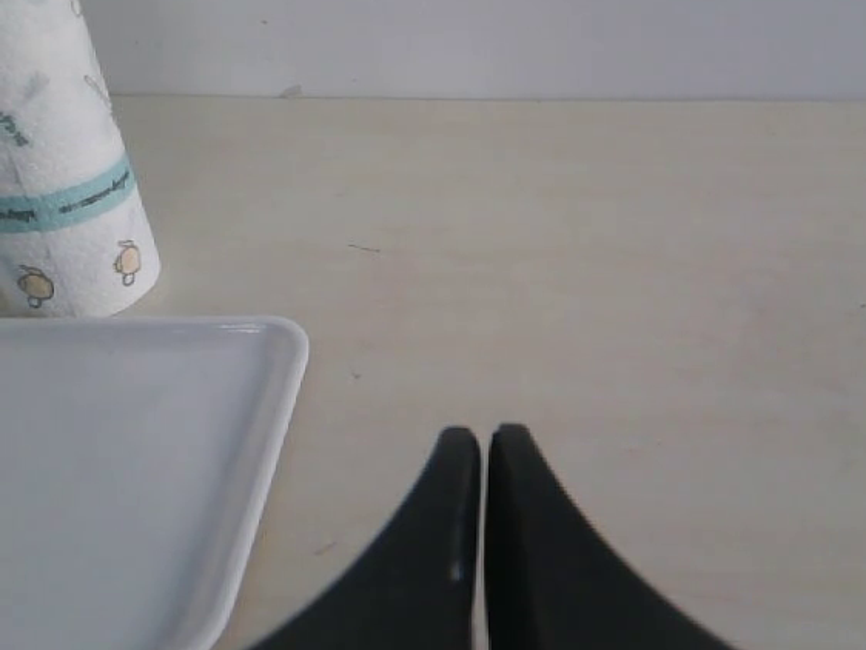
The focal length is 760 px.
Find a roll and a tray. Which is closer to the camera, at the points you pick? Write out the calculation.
Roll: pixel (77, 241), depth ≈ 39.6 cm
Tray: pixel (142, 425), depth ≈ 35.7 cm
Comparison: 35.7 < 39.6
Closer: tray
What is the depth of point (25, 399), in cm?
37.1
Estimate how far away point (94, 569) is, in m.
0.298
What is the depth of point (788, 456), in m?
0.337
